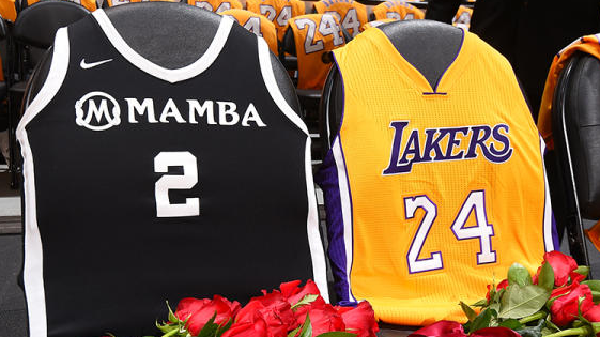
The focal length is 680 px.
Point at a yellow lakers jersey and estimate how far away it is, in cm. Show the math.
Location: (430, 181)
Edge pixels: (430, 320), (462, 31)
Size in pixels = sqrt((462 - 430)**2 + (320 - 31)**2) = 291 px
Physical size ~ 56.0 cm
Distance from the camera = focal length * physical size / size in pixels = 680 * 56.0 / 291 = 130.9 cm
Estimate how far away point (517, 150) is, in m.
1.366
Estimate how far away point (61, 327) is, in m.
1.074
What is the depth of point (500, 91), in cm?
138.3
